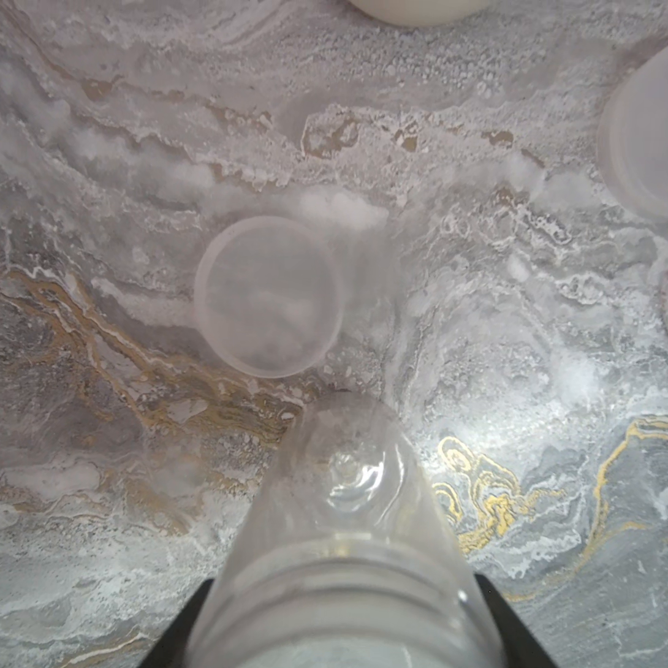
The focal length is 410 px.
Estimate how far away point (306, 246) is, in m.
0.159
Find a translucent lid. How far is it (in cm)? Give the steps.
Pixel: (266, 277)
Endpoints: (193, 296), (341, 296)
Span in the image = 341 − 193 = 148 px
Real span ≈ 5.7 cm
Distance = focal length × real span / span in the image = 410 × 5.7 / 148 = 15.8 cm
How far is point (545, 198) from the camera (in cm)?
15.7
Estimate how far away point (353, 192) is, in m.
0.156
